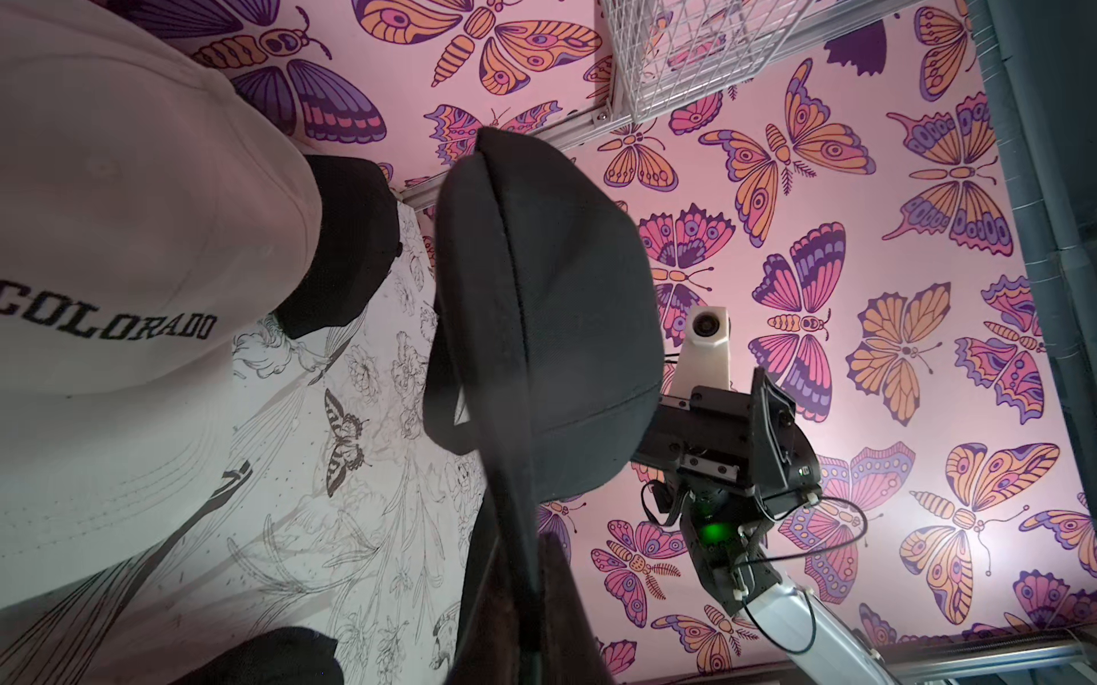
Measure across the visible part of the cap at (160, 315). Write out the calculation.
Actual span ≈ 22.2 cm
Opposite edges: (160, 41), (160, 539)
Span in pixels = 539 - 41 = 498 px
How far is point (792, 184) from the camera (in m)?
0.65
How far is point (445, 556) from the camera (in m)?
0.48
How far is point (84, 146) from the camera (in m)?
0.14
